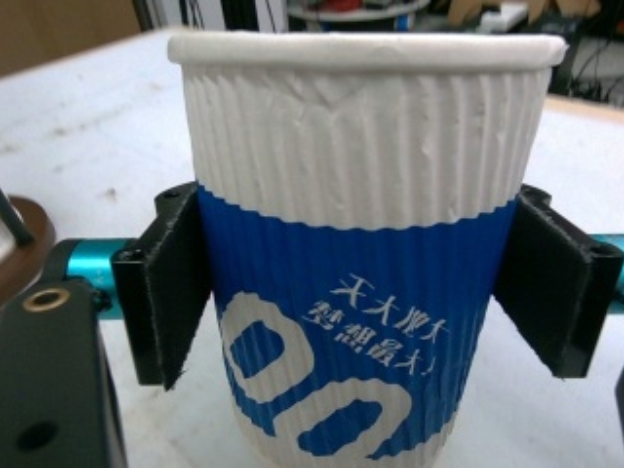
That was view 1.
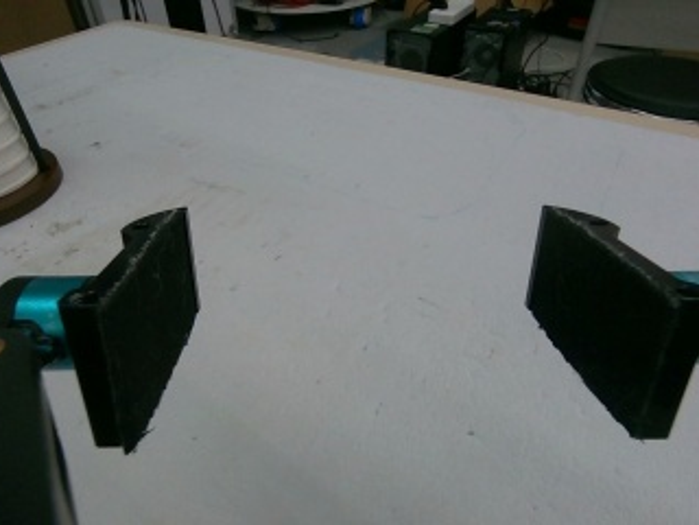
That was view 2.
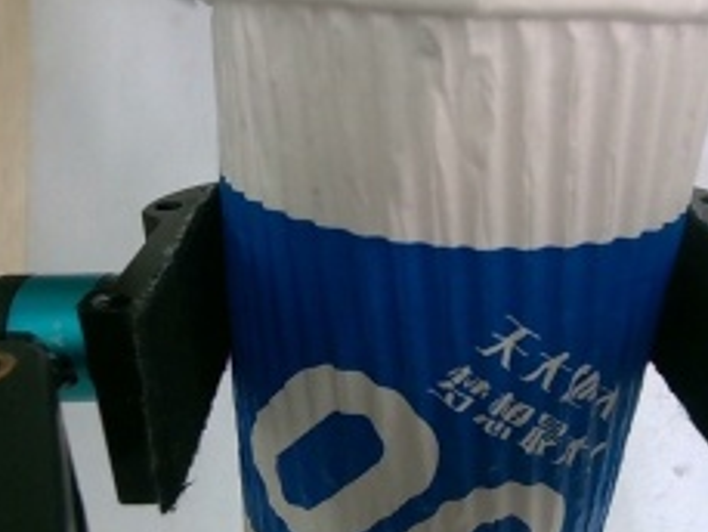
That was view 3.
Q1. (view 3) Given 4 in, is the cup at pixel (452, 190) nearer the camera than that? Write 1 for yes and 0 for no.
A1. 1

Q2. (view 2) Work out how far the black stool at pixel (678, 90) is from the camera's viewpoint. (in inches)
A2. 37.3

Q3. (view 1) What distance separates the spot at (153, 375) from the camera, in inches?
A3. 3.1

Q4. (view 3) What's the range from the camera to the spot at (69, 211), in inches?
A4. 7.9

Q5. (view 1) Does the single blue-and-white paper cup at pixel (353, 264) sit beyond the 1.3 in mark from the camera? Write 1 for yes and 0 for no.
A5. 1

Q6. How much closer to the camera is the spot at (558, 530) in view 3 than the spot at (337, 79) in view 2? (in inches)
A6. 15.2

